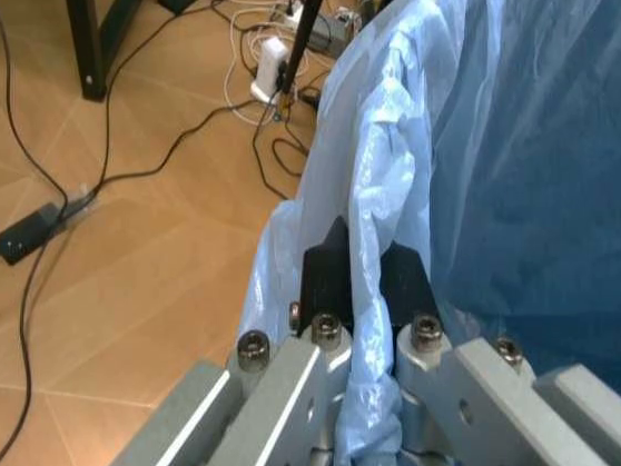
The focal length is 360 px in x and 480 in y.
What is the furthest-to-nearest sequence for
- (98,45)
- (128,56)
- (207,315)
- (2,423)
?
(128,56)
(98,45)
(207,315)
(2,423)

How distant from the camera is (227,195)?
1.058 meters

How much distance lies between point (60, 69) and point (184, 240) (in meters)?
0.602

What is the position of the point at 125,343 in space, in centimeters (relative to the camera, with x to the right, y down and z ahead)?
(-39.8, 17.9, 78.7)

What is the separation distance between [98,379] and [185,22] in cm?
105.9

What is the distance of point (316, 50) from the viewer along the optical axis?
1552 mm

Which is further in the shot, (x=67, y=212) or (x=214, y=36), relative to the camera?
(x=214, y=36)

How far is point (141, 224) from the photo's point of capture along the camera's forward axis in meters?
0.936

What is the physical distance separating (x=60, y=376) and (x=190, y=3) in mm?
1157

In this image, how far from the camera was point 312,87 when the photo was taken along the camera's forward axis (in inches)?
55.66

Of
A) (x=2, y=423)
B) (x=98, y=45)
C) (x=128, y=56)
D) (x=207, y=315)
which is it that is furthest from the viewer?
(x=128, y=56)

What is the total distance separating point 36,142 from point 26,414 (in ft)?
1.814

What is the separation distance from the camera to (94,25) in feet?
3.226

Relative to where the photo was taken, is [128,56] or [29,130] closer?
[29,130]

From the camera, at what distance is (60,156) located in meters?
0.969

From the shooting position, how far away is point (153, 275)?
878mm

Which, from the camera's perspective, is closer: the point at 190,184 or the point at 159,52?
the point at 190,184

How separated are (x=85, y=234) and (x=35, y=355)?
9.27 inches

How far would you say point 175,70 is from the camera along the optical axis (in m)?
1.253

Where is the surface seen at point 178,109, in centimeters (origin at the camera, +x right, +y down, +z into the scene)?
(-41.9, -29.6, 116.9)

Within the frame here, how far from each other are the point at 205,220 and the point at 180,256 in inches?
4.24

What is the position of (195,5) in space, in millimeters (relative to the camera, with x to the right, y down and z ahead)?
(-461, -688, 1468)

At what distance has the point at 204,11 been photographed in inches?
57.94
